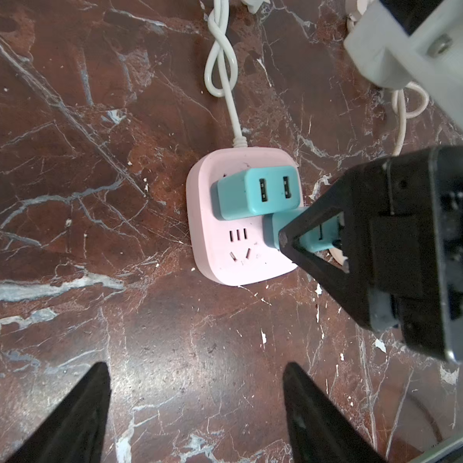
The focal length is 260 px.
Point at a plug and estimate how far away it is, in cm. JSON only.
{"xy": [260, 190], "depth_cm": 17.3}
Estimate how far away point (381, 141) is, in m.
0.34
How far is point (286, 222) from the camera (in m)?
0.19
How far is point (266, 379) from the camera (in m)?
0.25
